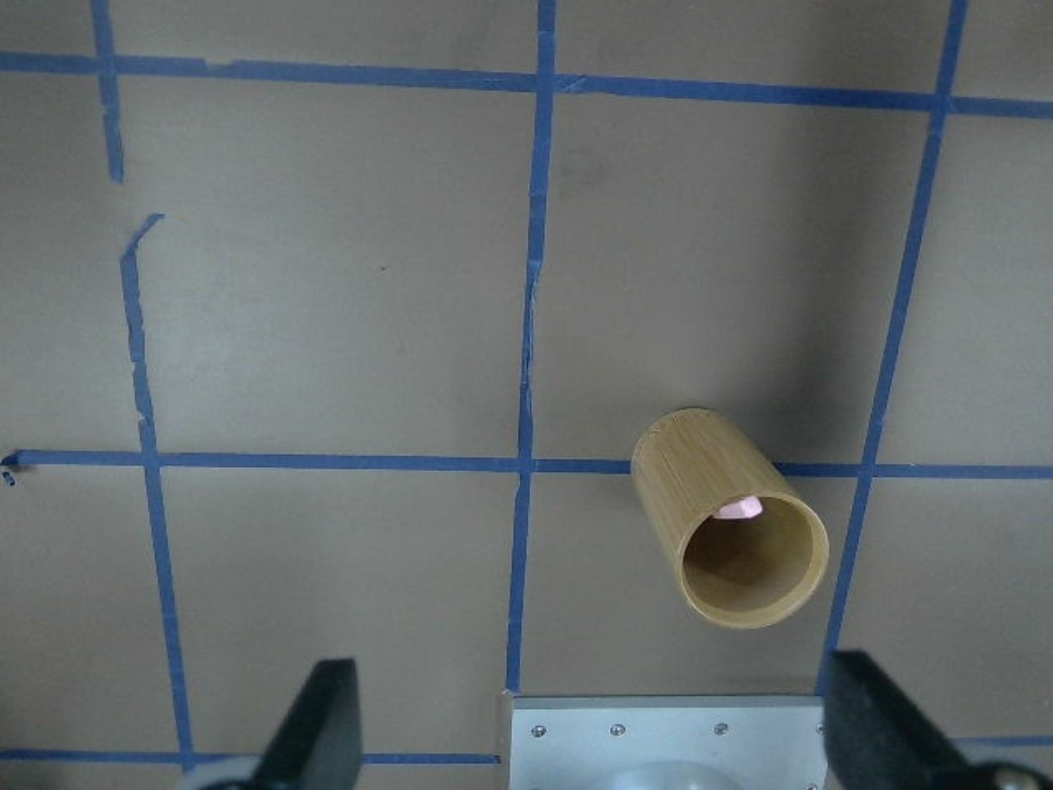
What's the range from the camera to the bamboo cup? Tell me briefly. I'd say 447 mm.
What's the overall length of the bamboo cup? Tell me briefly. It's about 142 mm long.
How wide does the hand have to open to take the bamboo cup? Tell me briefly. About 76 mm, judging by the image.
